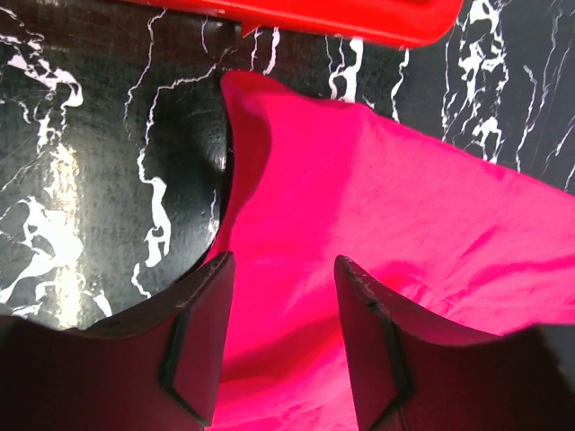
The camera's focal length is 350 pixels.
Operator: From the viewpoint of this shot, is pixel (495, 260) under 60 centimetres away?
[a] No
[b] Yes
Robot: [b]
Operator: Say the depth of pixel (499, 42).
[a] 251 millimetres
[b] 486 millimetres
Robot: [a]
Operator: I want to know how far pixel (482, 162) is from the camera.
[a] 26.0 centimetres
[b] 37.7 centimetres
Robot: [a]
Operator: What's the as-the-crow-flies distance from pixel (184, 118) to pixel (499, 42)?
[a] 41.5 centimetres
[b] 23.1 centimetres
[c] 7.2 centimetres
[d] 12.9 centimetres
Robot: [b]
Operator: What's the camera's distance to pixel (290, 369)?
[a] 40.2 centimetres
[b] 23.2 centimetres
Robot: [b]
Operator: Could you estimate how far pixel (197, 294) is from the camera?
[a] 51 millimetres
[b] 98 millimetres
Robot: [b]
